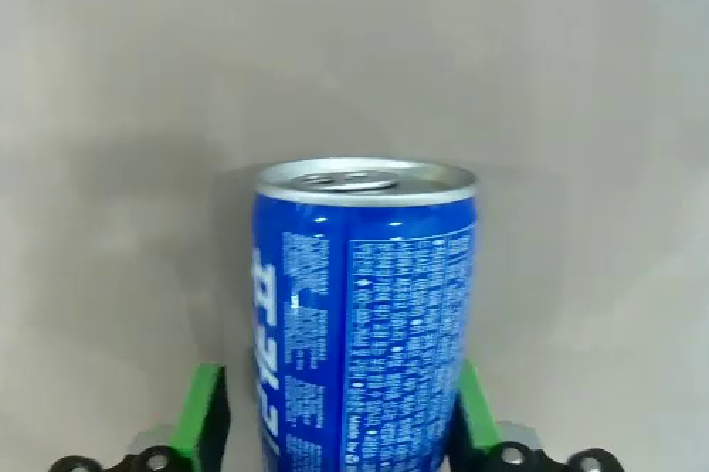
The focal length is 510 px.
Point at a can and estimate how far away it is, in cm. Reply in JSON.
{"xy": [366, 360], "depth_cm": 10.2}
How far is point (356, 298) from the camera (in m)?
0.098
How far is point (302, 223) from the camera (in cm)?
9.8
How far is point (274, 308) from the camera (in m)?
0.107
